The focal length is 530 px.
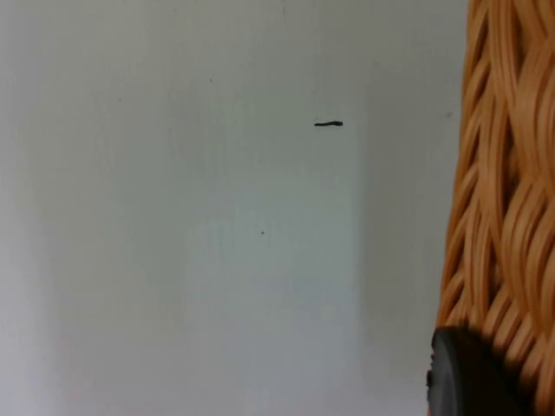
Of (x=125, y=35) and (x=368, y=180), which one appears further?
(x=368, y=180)

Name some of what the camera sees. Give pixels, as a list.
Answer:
- weave (507, 174)

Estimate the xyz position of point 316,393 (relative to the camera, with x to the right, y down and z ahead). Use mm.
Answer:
(18, 89, 268)

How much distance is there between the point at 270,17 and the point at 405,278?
0.145 metres

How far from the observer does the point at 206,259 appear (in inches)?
8.96

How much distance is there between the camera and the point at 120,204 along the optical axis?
20.8 cm

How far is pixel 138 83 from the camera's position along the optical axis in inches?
7.88

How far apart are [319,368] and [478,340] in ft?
0.474

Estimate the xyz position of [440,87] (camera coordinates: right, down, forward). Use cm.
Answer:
(7.6, -6.2, 25.4)

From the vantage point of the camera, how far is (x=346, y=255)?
257 mm

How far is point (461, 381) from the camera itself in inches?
4.57

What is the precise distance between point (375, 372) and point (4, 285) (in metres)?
0.182

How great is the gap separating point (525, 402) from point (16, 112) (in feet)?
0.581

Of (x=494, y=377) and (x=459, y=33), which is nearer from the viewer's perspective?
(x=494, y=377)

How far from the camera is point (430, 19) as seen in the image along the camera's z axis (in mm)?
240

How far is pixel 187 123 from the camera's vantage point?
211mm

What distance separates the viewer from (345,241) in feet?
0.838

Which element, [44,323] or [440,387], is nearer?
[440,387]
